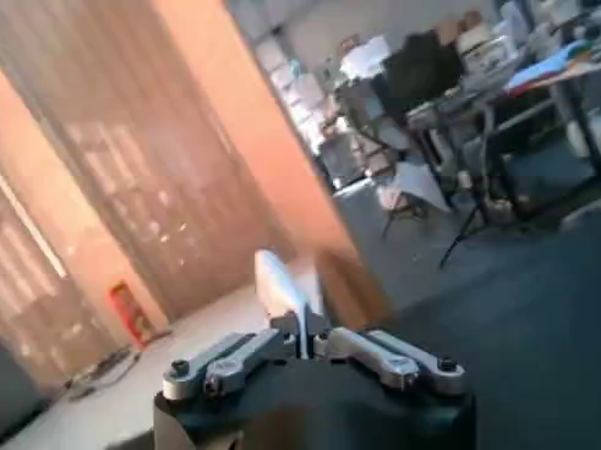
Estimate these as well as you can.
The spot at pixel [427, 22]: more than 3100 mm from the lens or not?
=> yes
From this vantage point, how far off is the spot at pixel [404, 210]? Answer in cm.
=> 407.6 cm
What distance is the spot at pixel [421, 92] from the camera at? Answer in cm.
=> 241.5 cm
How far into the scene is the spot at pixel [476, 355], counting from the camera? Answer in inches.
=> 19.2 in
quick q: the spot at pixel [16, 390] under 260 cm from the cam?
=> yes
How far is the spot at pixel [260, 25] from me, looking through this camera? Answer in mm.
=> 5951 mm
